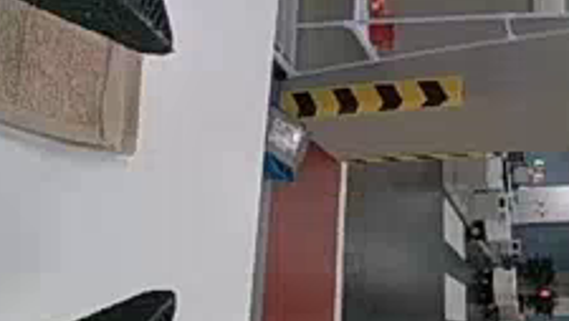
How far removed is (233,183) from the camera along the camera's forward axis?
1.593ft

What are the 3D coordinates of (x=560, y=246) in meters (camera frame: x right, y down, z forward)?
(6.728, 2.112, 12.485)

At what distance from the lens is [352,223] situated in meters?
3.400

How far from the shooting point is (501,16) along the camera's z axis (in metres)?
1.817

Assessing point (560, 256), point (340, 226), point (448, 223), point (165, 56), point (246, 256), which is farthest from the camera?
point (560, 256)

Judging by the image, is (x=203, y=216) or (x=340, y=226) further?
(x=340, y=226)

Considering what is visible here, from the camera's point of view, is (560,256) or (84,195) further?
(560,256)

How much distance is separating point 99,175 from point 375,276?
3612 millimetres

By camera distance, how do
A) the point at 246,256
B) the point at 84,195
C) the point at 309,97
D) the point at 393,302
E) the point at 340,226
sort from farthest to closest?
the point at 393,302
the point at 340,226
the point at 309,97
the point at 246,256
the point at 84,195

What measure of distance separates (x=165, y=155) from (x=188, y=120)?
4.0 cm

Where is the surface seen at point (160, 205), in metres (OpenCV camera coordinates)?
(-0.083, 0.032, 0.399)

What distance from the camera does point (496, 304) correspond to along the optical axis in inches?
405.17

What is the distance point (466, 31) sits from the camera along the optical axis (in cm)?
217.2

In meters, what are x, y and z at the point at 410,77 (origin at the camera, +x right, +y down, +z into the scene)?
(0.520, -0.343, 2.206)

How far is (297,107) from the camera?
2438 mm

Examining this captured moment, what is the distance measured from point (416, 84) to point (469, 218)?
6.720 meters

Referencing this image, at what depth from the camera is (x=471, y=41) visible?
7.053 ft

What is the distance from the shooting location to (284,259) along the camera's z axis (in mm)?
2489

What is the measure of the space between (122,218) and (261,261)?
6.455ft

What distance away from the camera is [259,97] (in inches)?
21.16

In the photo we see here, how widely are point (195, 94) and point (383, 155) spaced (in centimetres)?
251.5

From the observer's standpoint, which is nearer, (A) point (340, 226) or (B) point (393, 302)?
(A) point (340, 226)

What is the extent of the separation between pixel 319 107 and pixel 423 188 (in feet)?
11.318
